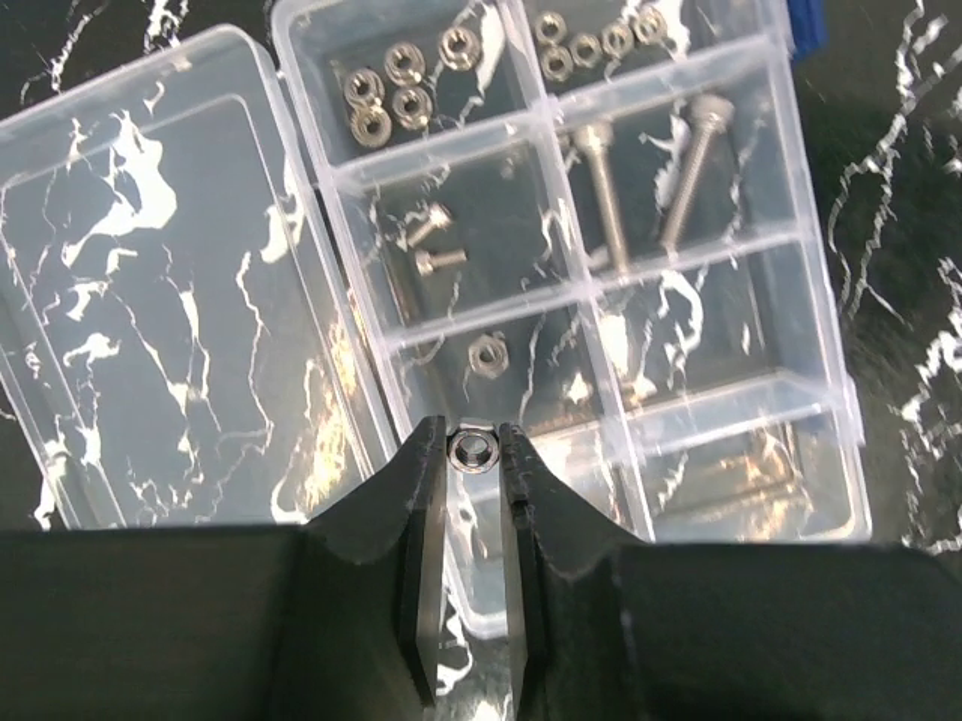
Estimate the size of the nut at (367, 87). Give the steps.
Physical size ≈ 1.3 cm
Edge pixels: (344, 87), (384, 87)
Apparent size = 384 - 344 = 40 px
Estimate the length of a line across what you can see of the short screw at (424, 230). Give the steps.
Physical size ≈ 1.9 cm
Edge pixels: (408, 247), (446, 208)
Apparent size = sqrt((446 - 408)^2 + (247 - 208)^2) = 54 px
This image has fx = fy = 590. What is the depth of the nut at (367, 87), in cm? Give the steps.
Distance = focal length * physical size / apparent size = 590 * 1.3 / 40 = 19.2 cm
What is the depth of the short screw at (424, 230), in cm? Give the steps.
Distance = focal length * physical size / apparent size = 590 * 1.9 / 54 = 20.8 cm
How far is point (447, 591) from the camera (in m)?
0.226
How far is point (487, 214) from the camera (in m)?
0.202
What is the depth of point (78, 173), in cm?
20.4
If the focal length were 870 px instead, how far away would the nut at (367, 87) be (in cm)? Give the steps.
Distance = focal length * physical size / apparent size = 870 * 1.3 / 40 = 28.3 cm
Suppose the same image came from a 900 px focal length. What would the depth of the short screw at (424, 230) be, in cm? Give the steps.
Distance = focal length * physical size / apparent size = 900 * 1.9 / 54 = 31.7 cm
